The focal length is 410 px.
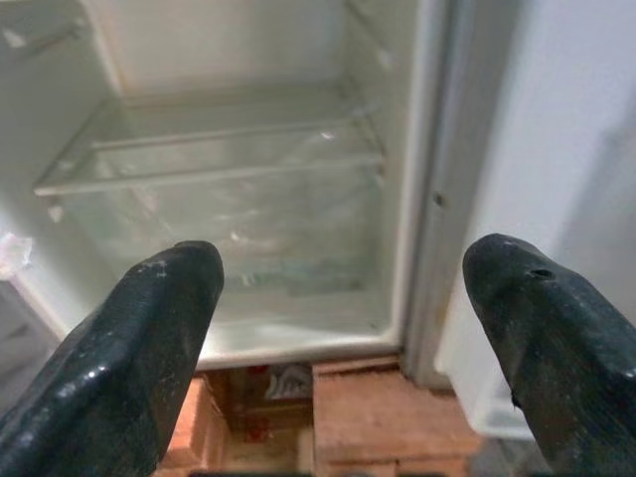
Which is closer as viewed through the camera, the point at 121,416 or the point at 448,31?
the point at 121,416

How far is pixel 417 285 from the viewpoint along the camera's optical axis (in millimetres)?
412

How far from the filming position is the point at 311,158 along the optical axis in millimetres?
445

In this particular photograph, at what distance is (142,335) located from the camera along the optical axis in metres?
0.062

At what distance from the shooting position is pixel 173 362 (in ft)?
0.238

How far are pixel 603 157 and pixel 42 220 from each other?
0.509 metres

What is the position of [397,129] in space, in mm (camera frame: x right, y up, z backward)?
(73, 103, -383)

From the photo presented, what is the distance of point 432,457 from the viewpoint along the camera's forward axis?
0.526 m

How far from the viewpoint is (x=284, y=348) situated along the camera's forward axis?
21.02 inches

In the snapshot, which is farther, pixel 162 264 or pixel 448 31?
pixel 448 31

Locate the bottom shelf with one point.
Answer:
(218, 168)

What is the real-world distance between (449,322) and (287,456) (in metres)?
0.415

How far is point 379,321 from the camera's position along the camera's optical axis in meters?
0.550

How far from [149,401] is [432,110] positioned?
29.6cm

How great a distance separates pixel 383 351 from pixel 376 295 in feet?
0.249

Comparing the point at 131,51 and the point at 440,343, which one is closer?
the point at 440,343

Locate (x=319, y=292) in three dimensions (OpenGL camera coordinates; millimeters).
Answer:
(-2, -79, -594)

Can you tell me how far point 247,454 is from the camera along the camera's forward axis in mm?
666
